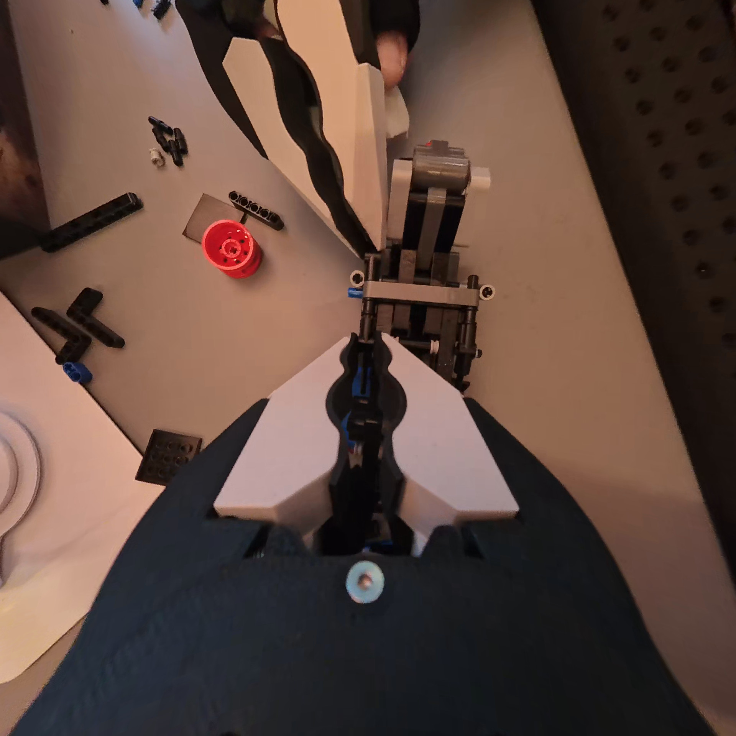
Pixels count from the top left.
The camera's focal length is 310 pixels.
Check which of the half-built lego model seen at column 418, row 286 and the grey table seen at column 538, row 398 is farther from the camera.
The grey table is more distant.
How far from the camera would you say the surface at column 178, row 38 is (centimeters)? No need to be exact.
Approximately 22 cm.
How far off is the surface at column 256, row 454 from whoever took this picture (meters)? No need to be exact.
Around 0.08 m.
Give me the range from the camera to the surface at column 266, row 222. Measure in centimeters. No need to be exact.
Roughly 21 cm from the viewpoint.
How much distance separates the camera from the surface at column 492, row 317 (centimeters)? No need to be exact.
The depth is 20 cm.
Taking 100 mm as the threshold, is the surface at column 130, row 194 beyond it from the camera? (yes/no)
Yes
